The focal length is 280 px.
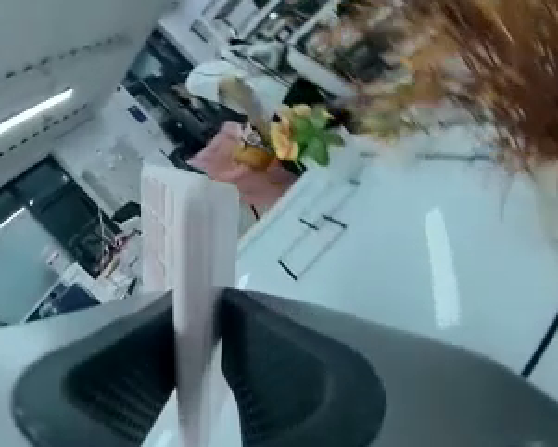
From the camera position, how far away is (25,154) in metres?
3.19

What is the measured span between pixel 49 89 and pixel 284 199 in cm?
398.1

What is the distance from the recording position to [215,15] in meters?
2.56

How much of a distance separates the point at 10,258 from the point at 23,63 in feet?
9.48

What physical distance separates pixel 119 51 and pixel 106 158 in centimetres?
183.3

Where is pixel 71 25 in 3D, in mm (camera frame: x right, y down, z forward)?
(-2178, -2092, 1957)

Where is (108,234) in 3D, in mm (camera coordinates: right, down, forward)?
(-2887, 303, 4287)

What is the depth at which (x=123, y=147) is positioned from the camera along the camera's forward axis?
430.0 centimetres

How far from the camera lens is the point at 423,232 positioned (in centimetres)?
29.0

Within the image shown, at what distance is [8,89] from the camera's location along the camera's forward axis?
5.778ft

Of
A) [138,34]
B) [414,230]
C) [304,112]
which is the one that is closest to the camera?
[414,230]

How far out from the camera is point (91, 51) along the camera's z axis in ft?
8.65

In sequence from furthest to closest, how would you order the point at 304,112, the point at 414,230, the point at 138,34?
the point at 138,34 > the point at 304,112 > the point at 414,230

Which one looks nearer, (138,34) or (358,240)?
(358,240)

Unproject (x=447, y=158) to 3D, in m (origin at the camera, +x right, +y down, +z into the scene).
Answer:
(0.207, -0.069, 0.326)

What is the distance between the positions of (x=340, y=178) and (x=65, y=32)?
342.0 centimetres

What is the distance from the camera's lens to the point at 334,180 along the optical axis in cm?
48.3

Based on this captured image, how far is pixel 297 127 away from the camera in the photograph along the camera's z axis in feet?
1.29

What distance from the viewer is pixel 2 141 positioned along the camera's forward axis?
2.58m

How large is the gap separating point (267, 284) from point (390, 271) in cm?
18.1

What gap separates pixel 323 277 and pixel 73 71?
13.053 ft

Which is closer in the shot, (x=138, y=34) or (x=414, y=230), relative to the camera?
(x=414, y=230)
